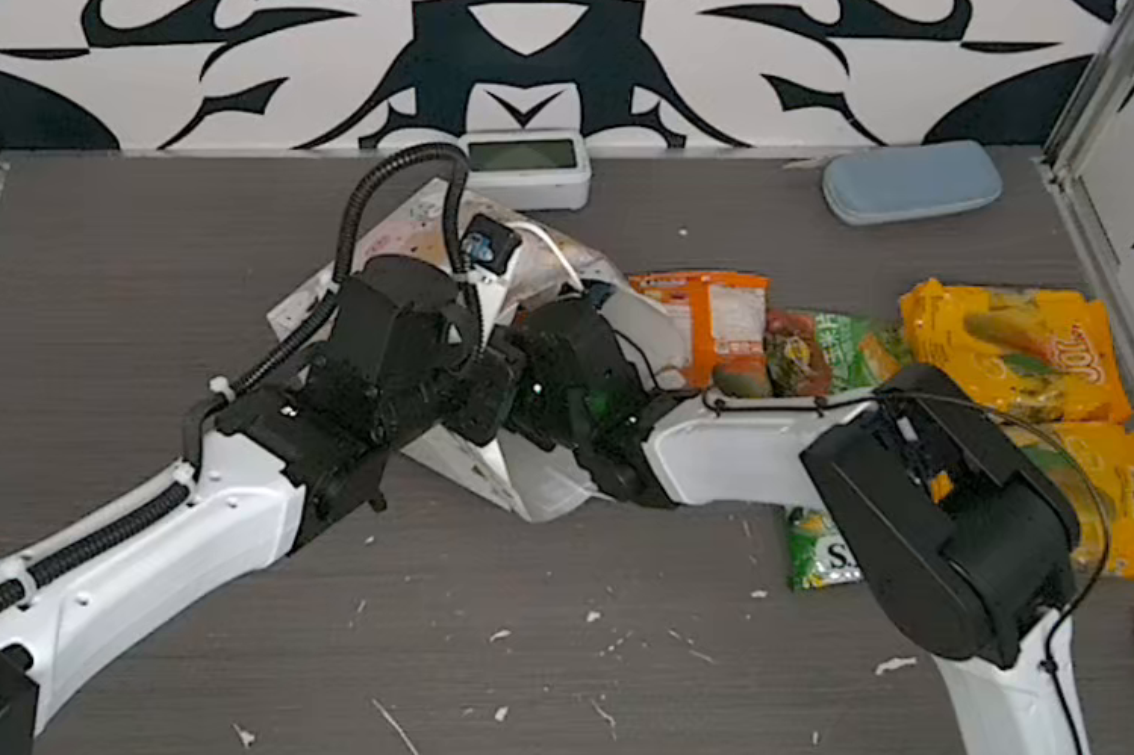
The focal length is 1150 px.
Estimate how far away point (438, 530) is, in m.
0.963
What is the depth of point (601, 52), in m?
1.184
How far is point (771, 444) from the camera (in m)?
0.648
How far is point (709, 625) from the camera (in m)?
0.905
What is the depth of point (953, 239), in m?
1.191
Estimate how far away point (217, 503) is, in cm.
55.8
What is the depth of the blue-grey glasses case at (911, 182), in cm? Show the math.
Edges: (822, 189), (1000, 176)
Physical size ≈ 18.6 cm
Size in the image = √((1000 − 822)² + (189 − 176)²) = 178 px
Depth = focal length × physical size / size in the image = 1150 × 18.6 / 178 = 120.2 cm
